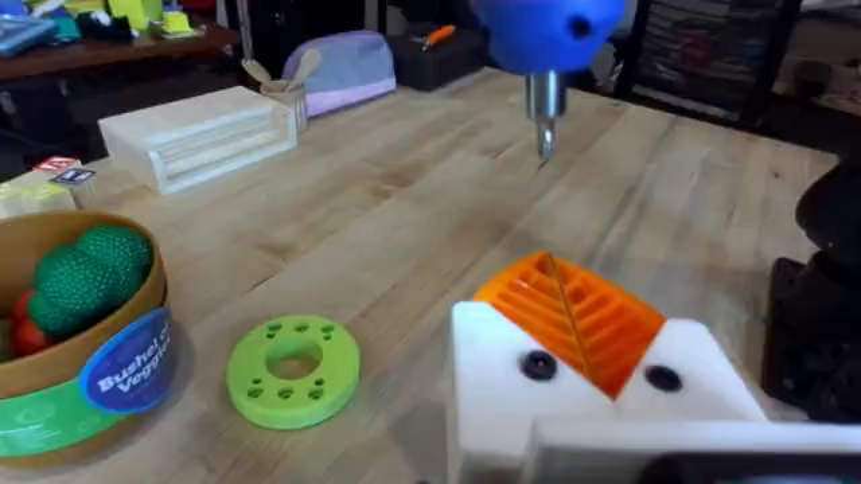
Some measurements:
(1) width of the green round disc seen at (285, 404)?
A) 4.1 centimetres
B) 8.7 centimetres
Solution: B
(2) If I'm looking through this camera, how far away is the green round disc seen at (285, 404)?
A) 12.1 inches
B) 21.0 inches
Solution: A
